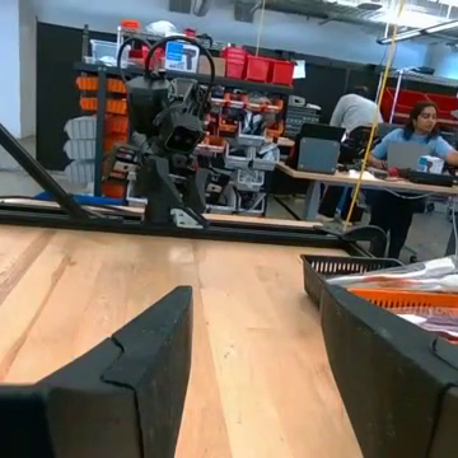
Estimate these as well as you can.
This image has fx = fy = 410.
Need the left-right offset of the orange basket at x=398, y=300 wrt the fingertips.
Approximately 207 mm right.

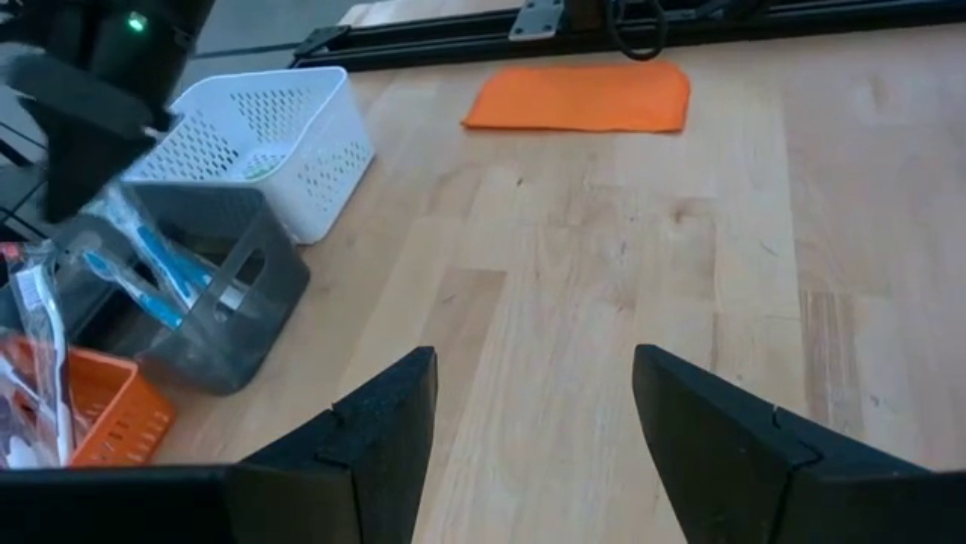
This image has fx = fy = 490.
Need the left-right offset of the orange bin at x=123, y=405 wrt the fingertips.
Approximately 244 mm left.

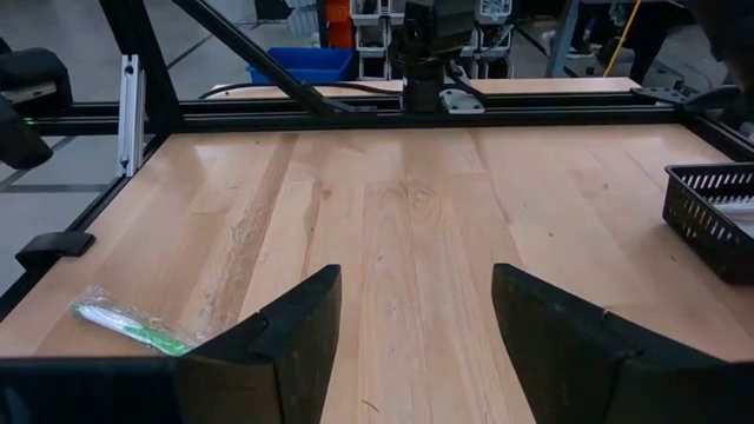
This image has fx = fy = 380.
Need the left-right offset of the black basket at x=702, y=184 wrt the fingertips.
Approximately 294 mm right.

